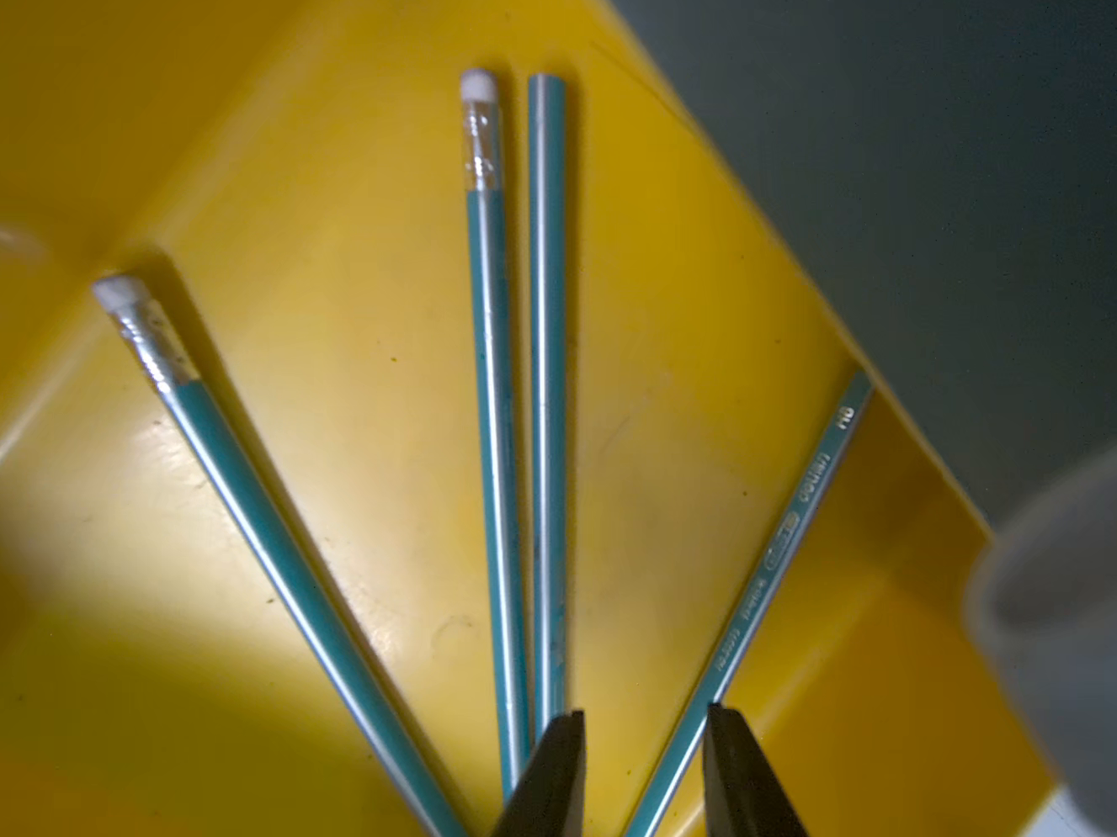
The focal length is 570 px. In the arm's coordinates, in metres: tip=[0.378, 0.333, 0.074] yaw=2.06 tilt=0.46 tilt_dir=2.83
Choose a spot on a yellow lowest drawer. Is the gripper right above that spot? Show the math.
Yellow lowest drawer: at (178, 102)
Where the gripper would land: (580, 617)
Offset right in the picture ≈ -0.069 m
Offset up in the picture ≈ 0.099 m
Picture right, in the arm's axes = (cos(yaw), sin(yaw)) = (cos(2.06), sin(2.06)) = (-0.470, 0.883)
Picture up, in the arm's axes = (-sin(yaw), cos(yaw)) = (-0.883, -0.470)
Move = offset right × picture right + offset up × picture up = -0.069 × (-0.470, 0.883) + 0.099 × (-0.883, -0.470) = (-0.055, -0.107) m
Goal = tip + move = (0.378, 0.333) + (-0.055, -0.107) = (0.323, 0.226) m
Length of the move = √((-0.055)² + (-0.107)²) = 0.120 m
Lined up (within 0.02 m)? 0.120 ≥ 0.02, so no
